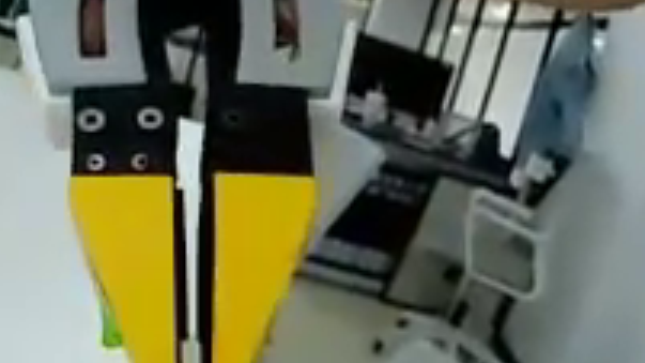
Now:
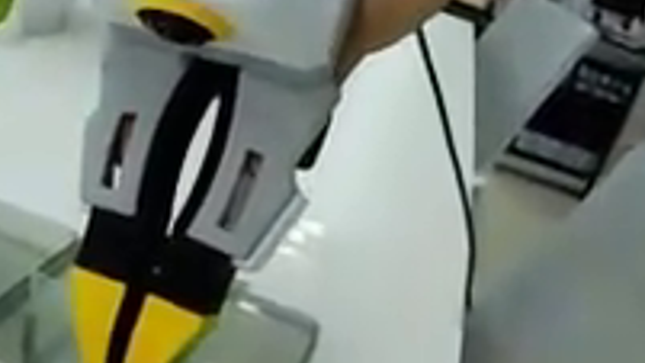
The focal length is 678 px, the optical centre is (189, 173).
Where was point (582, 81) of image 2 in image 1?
[376, 185]
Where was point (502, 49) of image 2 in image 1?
hidden
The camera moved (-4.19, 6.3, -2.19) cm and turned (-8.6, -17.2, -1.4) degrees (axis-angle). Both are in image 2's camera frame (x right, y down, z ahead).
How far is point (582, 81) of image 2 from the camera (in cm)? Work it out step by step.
Match in image 1: (376, 185)
Lens distortion: too large to triangulate
Depth by eye ≈ 257.7 cm
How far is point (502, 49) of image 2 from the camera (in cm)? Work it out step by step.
Match in image 1: hidden, so can't triangulate
Depth by eye ≈ 128.2 cm
